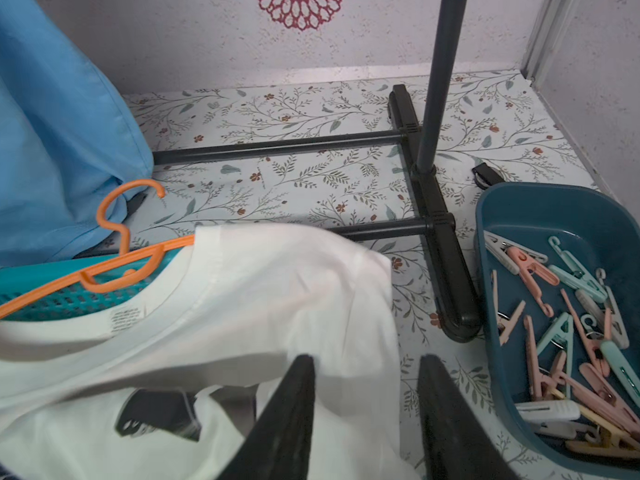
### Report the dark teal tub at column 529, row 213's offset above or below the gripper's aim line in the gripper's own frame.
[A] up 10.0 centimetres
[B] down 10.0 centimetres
[B] down 10.0 centimetres

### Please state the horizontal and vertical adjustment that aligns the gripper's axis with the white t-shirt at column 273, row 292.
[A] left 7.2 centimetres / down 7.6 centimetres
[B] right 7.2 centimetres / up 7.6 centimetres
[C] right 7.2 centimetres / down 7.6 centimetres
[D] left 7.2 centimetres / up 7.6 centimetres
[A] left 7.2 centimetres / down 7.6 centimetres

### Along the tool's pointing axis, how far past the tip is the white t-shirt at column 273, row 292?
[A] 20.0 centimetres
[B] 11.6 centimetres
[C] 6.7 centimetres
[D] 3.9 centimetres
[B] 11.6 centimetres

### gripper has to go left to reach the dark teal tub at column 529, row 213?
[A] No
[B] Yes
[A] No

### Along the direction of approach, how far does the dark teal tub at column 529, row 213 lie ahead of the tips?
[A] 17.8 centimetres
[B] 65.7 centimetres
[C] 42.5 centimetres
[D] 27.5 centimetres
[D] 27.5 centimetres

